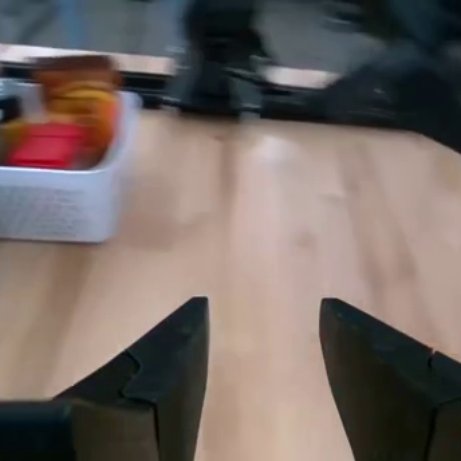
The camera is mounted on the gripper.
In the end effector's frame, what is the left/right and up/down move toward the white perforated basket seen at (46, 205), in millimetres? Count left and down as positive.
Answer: (161, 36)
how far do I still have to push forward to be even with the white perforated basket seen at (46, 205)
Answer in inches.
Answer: 10
